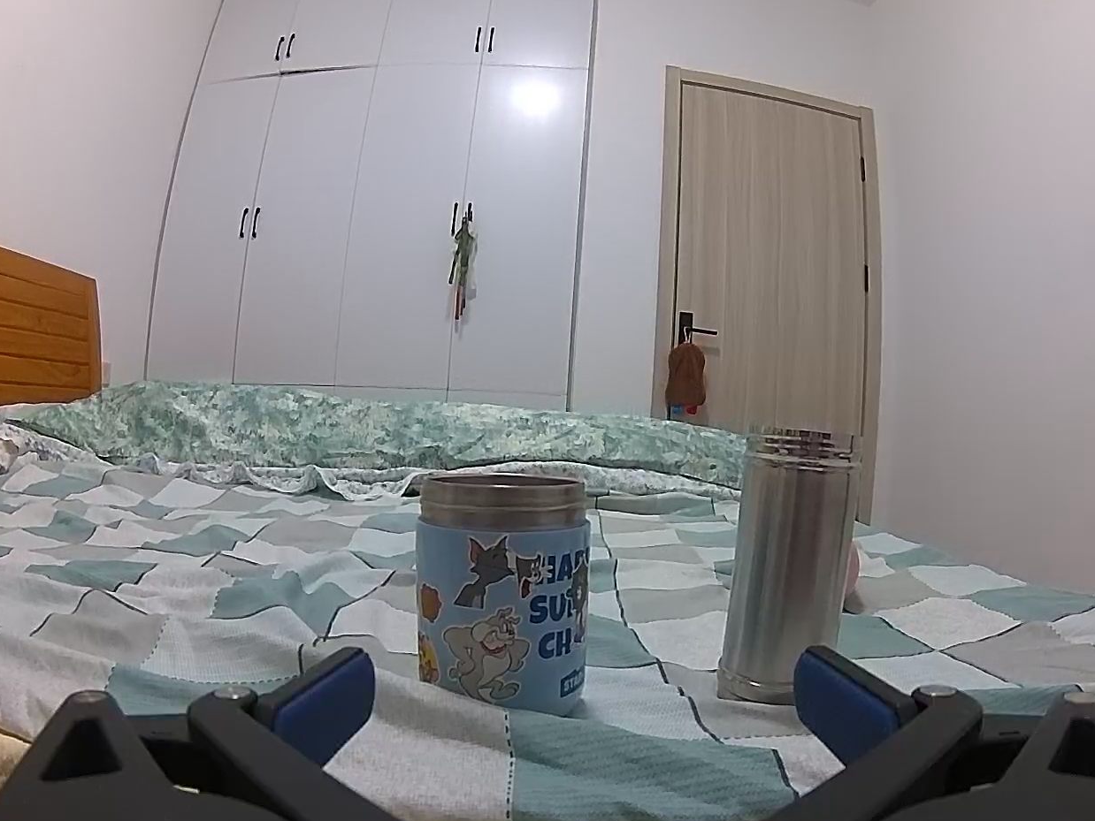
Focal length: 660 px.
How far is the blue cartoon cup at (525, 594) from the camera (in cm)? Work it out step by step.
True size ~ 7.8 cm
Edges: (416, 591), (589, 597)
Size in the image = sqrt((589 - 416)**2 + (597 - 591)**2) = 173 px
Depth = focal length * true size / size in the image = 660 * 7.8 / 173 = 29.8 cm
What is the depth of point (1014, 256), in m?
1.639
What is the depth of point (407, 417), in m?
1.253
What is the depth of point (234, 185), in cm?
219.5
